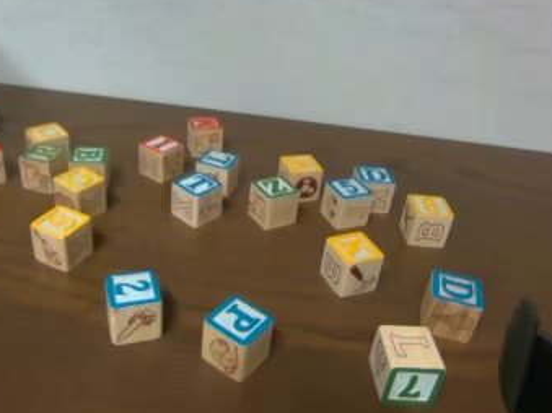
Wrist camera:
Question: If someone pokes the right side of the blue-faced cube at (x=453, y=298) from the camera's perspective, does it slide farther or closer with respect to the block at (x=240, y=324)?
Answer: Closer.

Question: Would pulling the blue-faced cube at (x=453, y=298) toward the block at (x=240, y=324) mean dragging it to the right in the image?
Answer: No.

